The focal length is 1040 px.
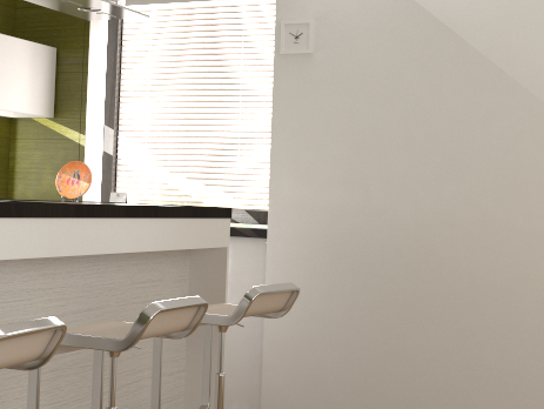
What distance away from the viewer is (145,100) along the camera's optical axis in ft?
20.7

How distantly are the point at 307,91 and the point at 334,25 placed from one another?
1.22 feet

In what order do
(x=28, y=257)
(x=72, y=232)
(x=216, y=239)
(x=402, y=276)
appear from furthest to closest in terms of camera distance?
1. (x=402, y=276)
2. (x=216, y=239)
3. (x=72, y=232)
4. (x=28, y=257)

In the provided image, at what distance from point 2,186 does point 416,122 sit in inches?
103

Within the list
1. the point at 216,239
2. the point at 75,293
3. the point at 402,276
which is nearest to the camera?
the point at 75,293

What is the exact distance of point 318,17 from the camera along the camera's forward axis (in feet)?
18.3

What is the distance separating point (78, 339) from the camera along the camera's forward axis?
3166 millimetres

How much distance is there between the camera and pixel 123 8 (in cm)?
448

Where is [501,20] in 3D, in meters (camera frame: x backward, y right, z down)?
(-5.23, 1.11, -0.90)

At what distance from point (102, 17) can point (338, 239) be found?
173cm

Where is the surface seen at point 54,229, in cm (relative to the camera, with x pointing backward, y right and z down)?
(-372, -79, 9)

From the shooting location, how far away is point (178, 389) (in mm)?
5172

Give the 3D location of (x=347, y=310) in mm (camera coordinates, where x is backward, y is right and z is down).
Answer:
(-5495, 382, 548)

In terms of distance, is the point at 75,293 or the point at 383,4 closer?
the point at 75,293

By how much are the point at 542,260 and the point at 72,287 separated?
2.28m

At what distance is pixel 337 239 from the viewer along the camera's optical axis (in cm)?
552

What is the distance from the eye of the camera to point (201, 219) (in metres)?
4.87

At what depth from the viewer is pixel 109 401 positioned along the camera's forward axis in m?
3.34

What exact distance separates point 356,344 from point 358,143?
103cm

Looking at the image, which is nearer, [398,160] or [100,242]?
[100,242]

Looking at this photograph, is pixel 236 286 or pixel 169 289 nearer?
pixel 169 289

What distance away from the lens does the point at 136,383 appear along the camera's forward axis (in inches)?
188

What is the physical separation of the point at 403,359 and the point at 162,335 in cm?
218
